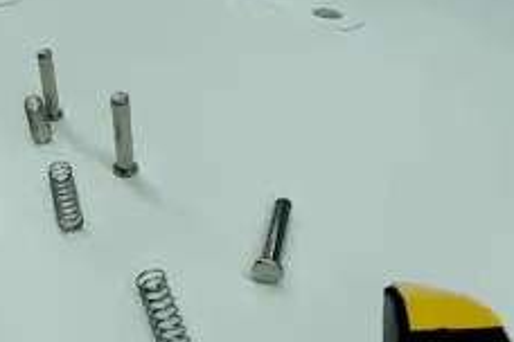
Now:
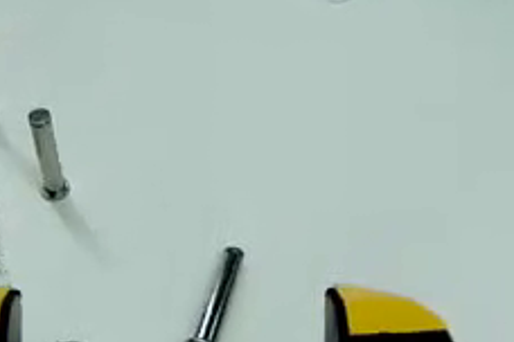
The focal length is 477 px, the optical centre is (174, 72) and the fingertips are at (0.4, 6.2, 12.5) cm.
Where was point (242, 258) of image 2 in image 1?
[290, 209]
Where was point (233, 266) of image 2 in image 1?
[285, 214]
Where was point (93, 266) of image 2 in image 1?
[168, 222]
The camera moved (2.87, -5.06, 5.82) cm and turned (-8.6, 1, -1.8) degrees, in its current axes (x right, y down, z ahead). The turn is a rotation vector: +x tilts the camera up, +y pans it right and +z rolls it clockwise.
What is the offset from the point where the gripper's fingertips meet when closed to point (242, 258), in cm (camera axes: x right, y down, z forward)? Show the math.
In image 1: (290, 209)
Lens distortion: significant, but it mostly cancels in the depth
Corrected for the turn = (290, 209) rotated by (8.6, -1, 1.8) degrees = (275, 137)
Shift in y = 137 - 258 = -121 px
Pixels from centre = 137 - 72 = 65 px
Depth = (focal length × move down - pixels from centre × move ahead) / shift = (477 × (-5.06) - 65 × 5.82) / (-121) = (-2413.62 - 378.3) / (-121) = -2791.92 / (-121) = 23.1 cm
Right of the camera ≈ 3.5 cm
Down from the camera ≈ 9.6 cm
From the fingertips = (right, down, depth) - fingertips = (3.5, 9.6, 23.1) - (0.4, 6.2, 12.5) = (3.1, 3.4, 10.6) cm
Between the fingers? no
